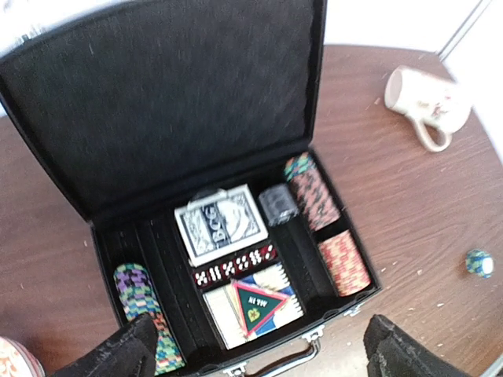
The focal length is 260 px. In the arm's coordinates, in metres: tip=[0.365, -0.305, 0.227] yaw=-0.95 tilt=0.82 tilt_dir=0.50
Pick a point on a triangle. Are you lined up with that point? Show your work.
Triangle: at (259, 302)
Where the gripper would land if lowered straight down: (239, 311)
Offset right in the image: about 0.021 m
Offset up in the image: about 0.010 m
Image right, in the arm's axes = (cos(yaw), sin(yaw)) = (cos(-0.95), sin(-0.95)) = (0.582, -0.813)
Image up, in the arm's axes = (-sin(yaw), cos(yaw)) = (0.813, 0.582)
Move = offset right * image right + offset up * image up = 0.021 * (0.582, -0.813) + 0.010 * (0.813, 0.582) = (0.020, -0.011) m
New position = tip + move = (0.365, -0.305) + (0.020, -0.011) = (0.385, -0.316) m
Length of the move = sqrt(0.020^2 + (-0.011)^2) = 0.023 m
Lined up (within 0.02 m)? 0.023 >= 0.02, so no
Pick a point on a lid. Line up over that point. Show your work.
Lid: at (142, 97)
Where the gripper would land if lowered straight down: (239, 311)
Offset right in the image: about -0.098 m
Offset up in the image: about 0.174 m
Image right, in the arm's axes = (cos(yaw), sin(yaw)) = (cos(-0.95), sin(-0.95)) = (0.582, -0.813)
Image up, in the arm's axes = (-sin(yaw), cos(yaw)) = (0.813, 0.582)
Move = offset right * image right + offset up * image up = -0.098 * (0.582, -0.813) + 0.174 * (0.813, 0.582) = (0.084, 0.181) m
New position = tip + move = (0.365, -0.305) + (0.084, 0.181) = (0.449, -0.124) m
Length of the move = sqrt(0.084^2 + 0.181^2) = 0.200 m
Lined up to begin with (within 0.02 m)? 0.200 >= 0.02, so no
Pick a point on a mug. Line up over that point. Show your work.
Mug: at (430, 100)
Where the gripper would land if lowered straight down: (239, 311)
Offset right in the image: about 0.302 m
Offset up in the image: about 0.299 m
Image right, in the arm's axes = (cos(yaw), sin(yaw)) = (cos(-0.95), sin(-0.95)) = (0.582, -0.813)
Image up, in the arm's axes = (-sin(yaw), cos(yaw)) = (0.813, 0.582)
Move = offset right * image right + offset up * image up = 0.302 * (0.582, -0.813) + 0.299 * (0.813, 0.582) = (0.419, -0.072) m
New position = tip + move = (0.365, -0.305) + (0.419, -0.072) = (0.784, -0.377) m
Length of the move = sqrt(0.419^2 + (-0.072)^2) = 0.425 m
Lined up to begin with (within 0.02 m)? 0.425 >= 0.02, so no
